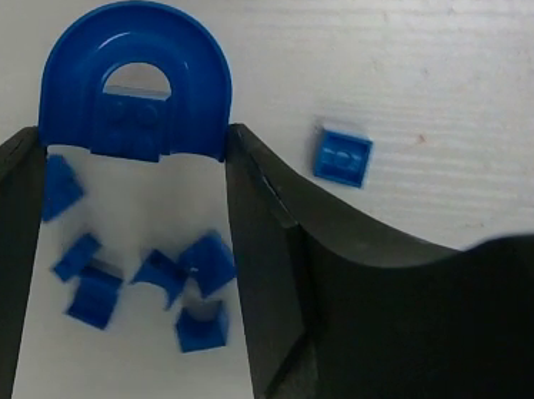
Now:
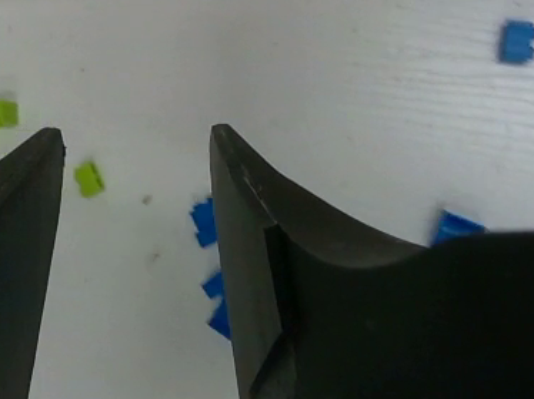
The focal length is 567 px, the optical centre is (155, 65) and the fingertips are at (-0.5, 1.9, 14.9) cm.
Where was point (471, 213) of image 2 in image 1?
[354, 127]
